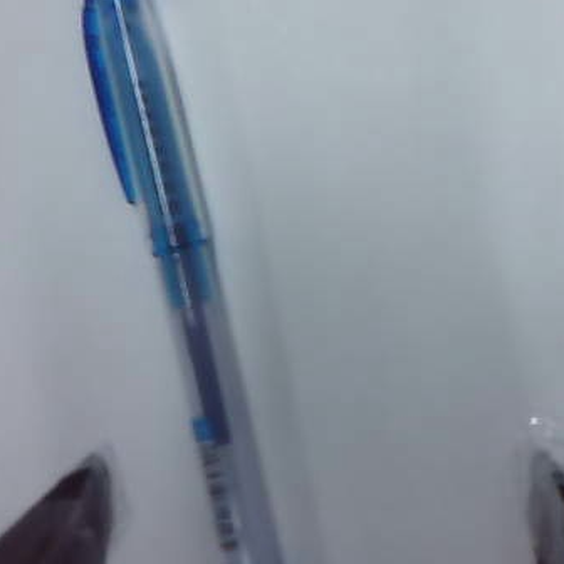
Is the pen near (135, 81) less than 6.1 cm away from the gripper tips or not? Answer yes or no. no
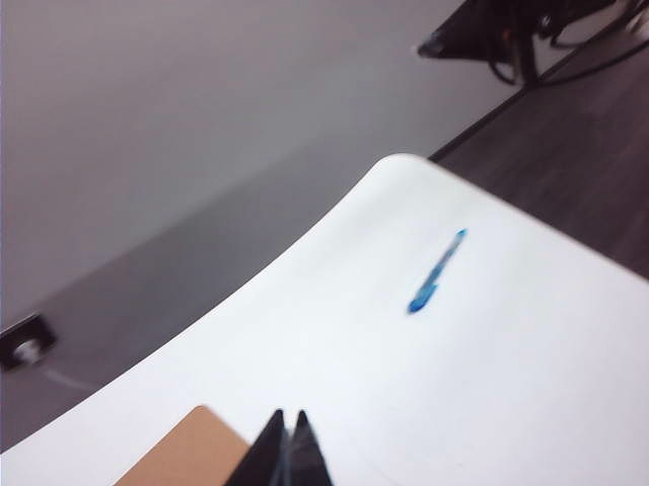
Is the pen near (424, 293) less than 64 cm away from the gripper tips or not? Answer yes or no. yes
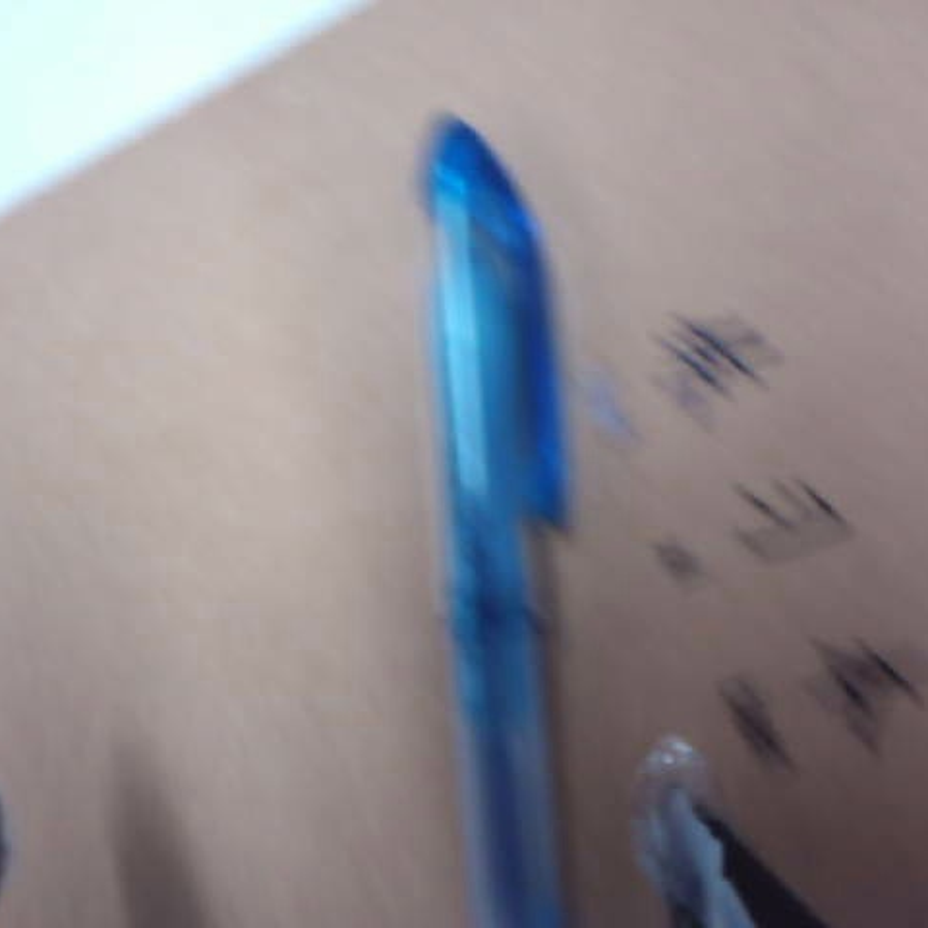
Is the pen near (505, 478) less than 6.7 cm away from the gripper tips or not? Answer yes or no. yes
